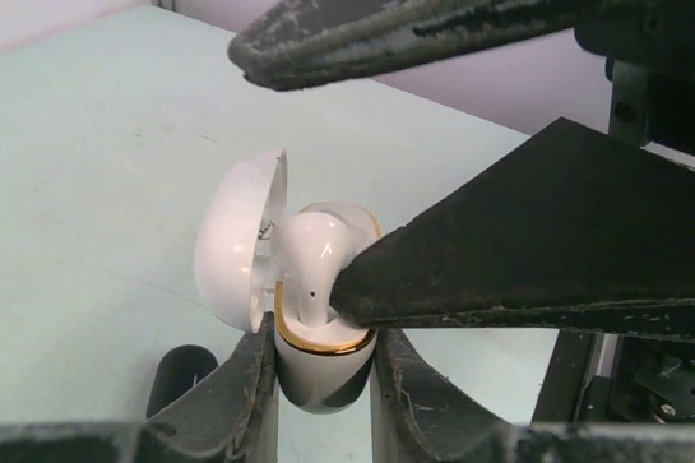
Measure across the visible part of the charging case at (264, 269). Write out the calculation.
Physical size ≈ 5.6 cm
Opposite edges: (220, 182), (336, 411)
Size in pixels = √((336 − 220)² + (411 − 182)²) = 257 px
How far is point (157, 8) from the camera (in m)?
0.82
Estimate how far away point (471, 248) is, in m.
0.11
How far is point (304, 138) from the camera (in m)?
0.60
